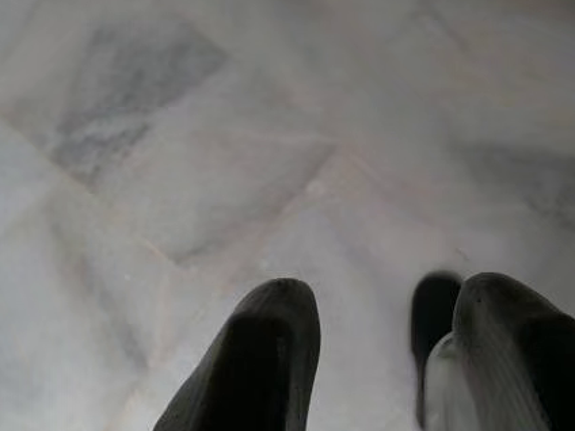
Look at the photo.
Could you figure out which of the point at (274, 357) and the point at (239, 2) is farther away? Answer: The point at (239, 2).
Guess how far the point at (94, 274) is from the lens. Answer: I'd estimate 72.0 centimetres.
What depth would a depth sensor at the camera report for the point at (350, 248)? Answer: About 65.8 centimetres.
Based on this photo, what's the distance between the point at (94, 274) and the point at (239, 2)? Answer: It's about 38.6 centimetres.
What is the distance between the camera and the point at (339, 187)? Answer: 66.7 centimetres from the camera.
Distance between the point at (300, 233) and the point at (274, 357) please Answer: Straight line: 60.5 centimetres.
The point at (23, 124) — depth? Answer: Its depth is about 76.2 centimetres.
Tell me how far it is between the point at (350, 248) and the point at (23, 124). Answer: Around 45.4 centimetres.
